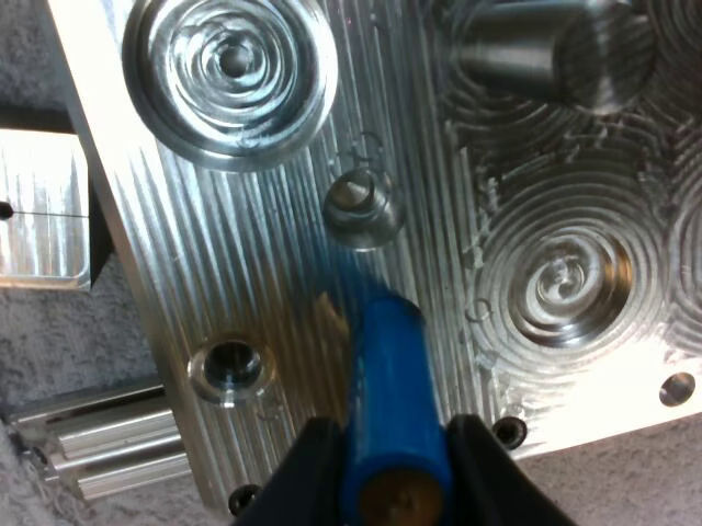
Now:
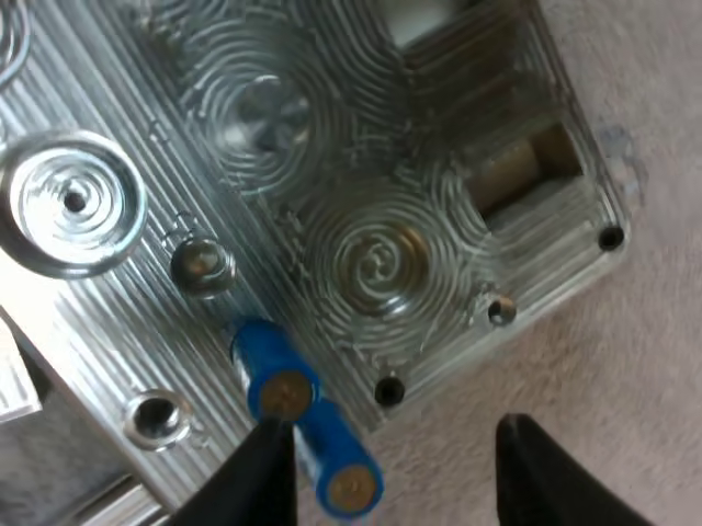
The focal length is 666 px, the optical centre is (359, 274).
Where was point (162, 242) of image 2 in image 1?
[330, 161]
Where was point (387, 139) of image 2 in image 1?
[656, 127]
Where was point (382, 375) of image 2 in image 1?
[509, 412]
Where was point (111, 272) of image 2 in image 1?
[253, 174]
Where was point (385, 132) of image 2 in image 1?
[660, 121]
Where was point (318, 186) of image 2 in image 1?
[544, 159]
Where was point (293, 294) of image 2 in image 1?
[453, 280]
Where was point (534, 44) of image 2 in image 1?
out of view
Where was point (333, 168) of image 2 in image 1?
[574, 143]
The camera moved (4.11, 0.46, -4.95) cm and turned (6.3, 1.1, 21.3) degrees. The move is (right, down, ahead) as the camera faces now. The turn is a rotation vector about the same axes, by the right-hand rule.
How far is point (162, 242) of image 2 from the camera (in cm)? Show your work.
Match in image 1: (330, 161)
Lens distortion: small
Corrected for the turn = (330, 161) rotated by (-6.3, -1.1, -21.3) degrees = (293, 254)
Shift in x = 293 - 162 = 131 px
Pixels from centre = 293 - 359 = -66 px
Depth = (focal length * move right - pixels from centre * move ahead) / shift = (666 * 4.11 - (-66) * (-4.95)) / 131 = (2737.26 - 326.7) / 131 = 2410.56 / 131 = 18.4 cm
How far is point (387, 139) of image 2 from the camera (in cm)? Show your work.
Match in image 1: (656, 127)
Lens distortion: small
Corrected for the turn = (656, 127) rotated by (-6.3, -1.1, -21.3) degrees = (576, 110)
Shift in x = 576 - 387 = 189 px
Pixels from centre = 576 - 359 = 217 px
Depth = (focal length * move right - pixels from centre * move ahead) / shift = (666 * 4.11 - 217 * (-4.95)) / 189 = (2737.26 - (-1074.15)) / 189 = 3811.41 / 189 = 20.2 cm
